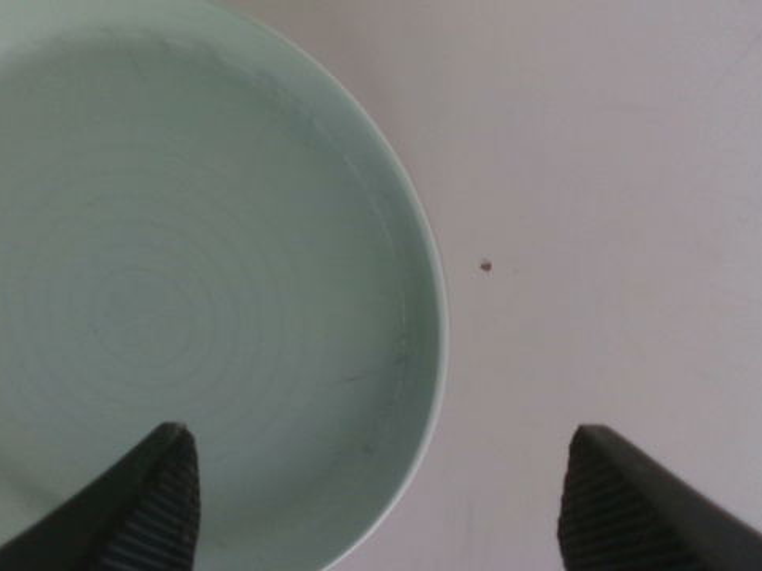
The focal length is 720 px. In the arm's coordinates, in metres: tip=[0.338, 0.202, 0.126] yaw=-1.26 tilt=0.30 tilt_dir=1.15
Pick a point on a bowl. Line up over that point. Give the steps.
Bowl: at (135, 286)
Going straight down, the gripper lands at: (434, 348)
Gap right in the picture ≈ -0.092 m
Gap up in the picture ≈ 0.014 m
Picture right, in the arm's axes = (cos(yaw), sin(yaw)) = (cos(-1.26), sin(-1.26)) = (0.306, -0.952)
Picture up, in the arm's axes = (-sin(yaw), cos(yaw)) = (0.952, 0.306)
Move = gap right × picture right + gap up × picture up = -0.092 × (0.306, -0.952) + 0.014 × (0.952, 0.306) = (-0.015, 0.092) m
Target = tip + move = (0.338, 0.202) + (-0.015, 0.092) = (0.323, 0.294) m
Length of the move = √((-0.015)² + 0.092²) = 0.093 m
Already lined up (within 0.02 m)? 0.093 ≥ 0.02, so no
